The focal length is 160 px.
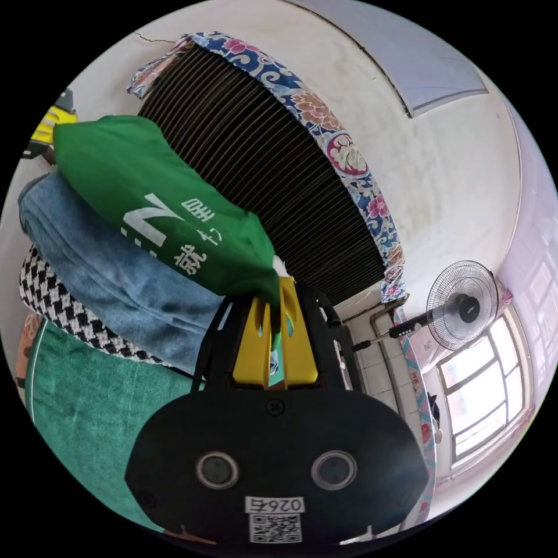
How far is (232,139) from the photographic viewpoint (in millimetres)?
353

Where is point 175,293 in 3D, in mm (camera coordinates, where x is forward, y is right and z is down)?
(157, -116, 14)

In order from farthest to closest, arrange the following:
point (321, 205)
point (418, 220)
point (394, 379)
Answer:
point (394, 379)
point (418, 220)
point (321, 205)

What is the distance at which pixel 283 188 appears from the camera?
481mm

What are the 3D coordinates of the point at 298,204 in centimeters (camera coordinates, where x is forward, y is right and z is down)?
(52.6, 6.1, -26.0)

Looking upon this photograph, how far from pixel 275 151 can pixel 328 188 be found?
21.1 centimetres

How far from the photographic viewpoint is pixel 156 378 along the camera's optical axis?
18.9 centimetres

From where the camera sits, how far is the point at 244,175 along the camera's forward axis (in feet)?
1.446

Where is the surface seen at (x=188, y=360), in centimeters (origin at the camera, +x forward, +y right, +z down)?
(13.4, -9.0, 7.8)

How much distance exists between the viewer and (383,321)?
1.172 meters

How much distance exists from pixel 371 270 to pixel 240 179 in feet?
2.421

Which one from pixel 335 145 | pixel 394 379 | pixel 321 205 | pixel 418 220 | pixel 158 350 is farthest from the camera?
pixel 394 379

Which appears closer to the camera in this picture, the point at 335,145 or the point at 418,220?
the point at 335,145

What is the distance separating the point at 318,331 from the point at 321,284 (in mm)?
771

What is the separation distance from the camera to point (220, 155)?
386 mm

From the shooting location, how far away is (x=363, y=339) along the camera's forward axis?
1.204 m

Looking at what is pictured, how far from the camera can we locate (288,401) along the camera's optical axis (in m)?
0.046

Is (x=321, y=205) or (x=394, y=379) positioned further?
(x=394, y=379)

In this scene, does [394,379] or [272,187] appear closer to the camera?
[272,187]

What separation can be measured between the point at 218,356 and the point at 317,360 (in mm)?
44

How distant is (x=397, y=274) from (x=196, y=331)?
3.451 ft

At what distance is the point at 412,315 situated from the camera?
1.555 meters

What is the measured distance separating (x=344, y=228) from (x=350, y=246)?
3.83 inches
